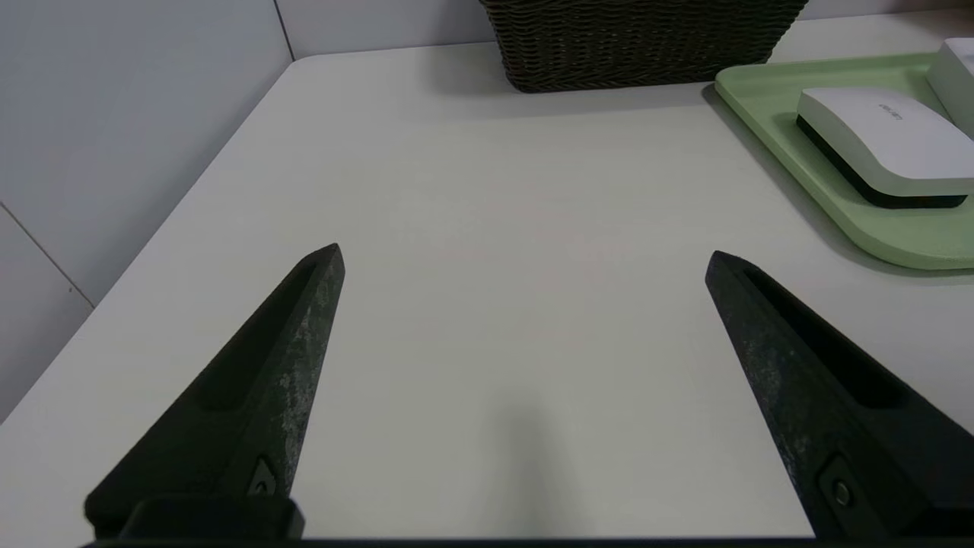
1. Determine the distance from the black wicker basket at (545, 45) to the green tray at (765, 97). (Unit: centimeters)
18.8 cm
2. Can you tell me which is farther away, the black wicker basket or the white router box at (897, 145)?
The black wicker basket
